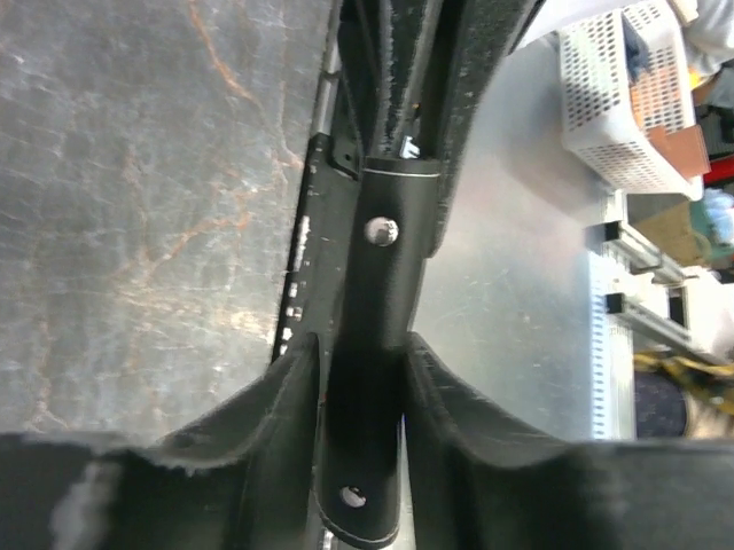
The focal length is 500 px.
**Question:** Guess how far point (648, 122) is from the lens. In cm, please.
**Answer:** I'd estimate 80.9 centimetres.

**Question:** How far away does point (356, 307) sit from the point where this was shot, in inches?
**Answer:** Roughly 4.6 inches.

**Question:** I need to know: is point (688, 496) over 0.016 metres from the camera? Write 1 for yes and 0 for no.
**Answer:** 1

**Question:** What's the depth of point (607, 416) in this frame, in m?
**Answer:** It's roughly 0.659 metres from the lens.

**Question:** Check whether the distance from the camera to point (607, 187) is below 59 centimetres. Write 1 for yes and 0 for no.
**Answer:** 0

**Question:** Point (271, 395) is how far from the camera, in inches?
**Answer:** Approximately 3.6 inches.

